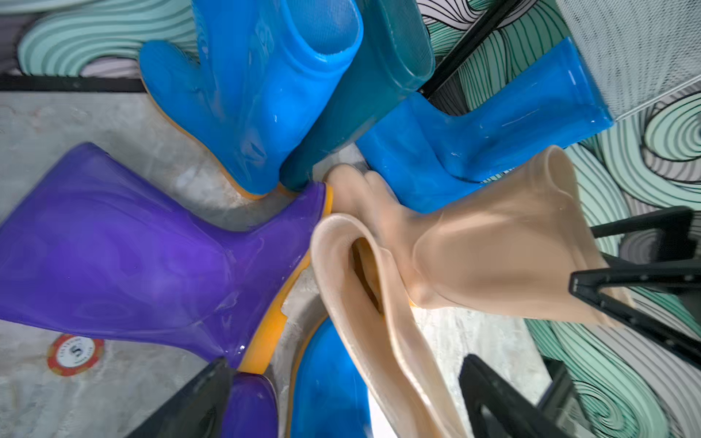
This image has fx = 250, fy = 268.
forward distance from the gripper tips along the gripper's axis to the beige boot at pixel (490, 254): 0.166 meters
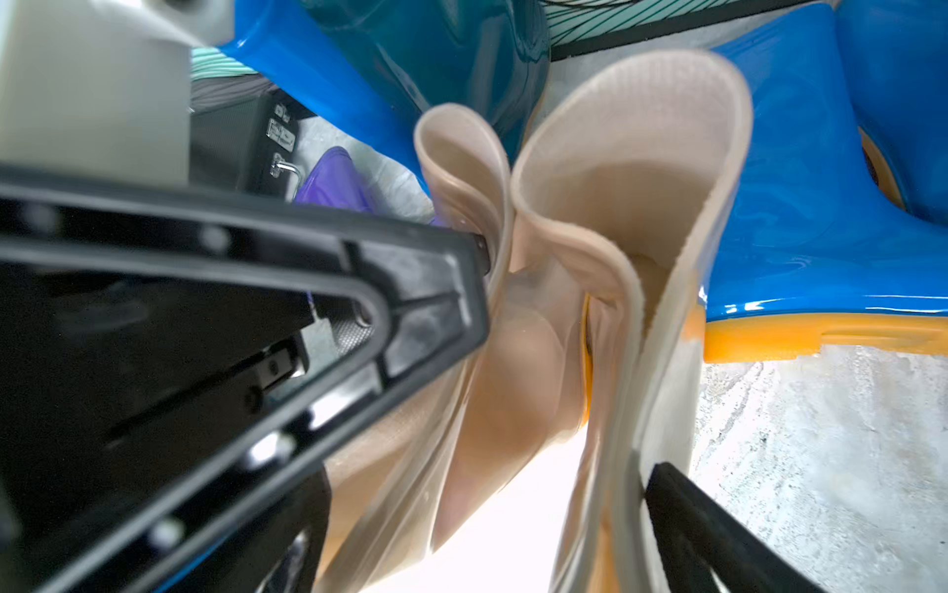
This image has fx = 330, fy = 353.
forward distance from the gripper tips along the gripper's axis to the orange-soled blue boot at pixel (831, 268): 0.146 meters
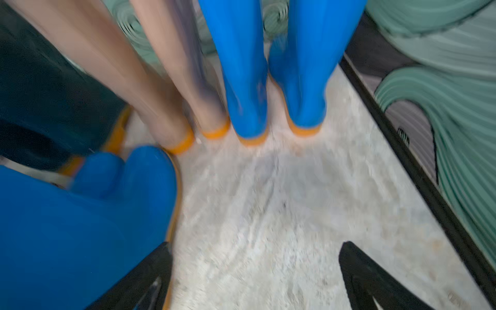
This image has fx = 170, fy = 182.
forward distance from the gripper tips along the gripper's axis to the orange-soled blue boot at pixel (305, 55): 0.157 meters
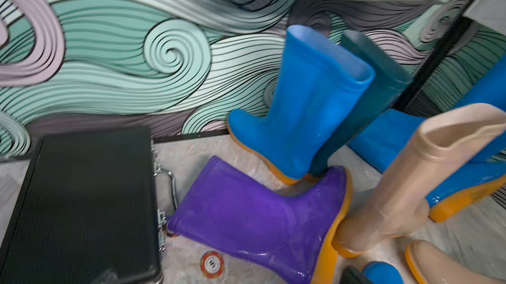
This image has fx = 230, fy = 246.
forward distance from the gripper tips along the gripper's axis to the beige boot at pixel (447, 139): 0.177 meters
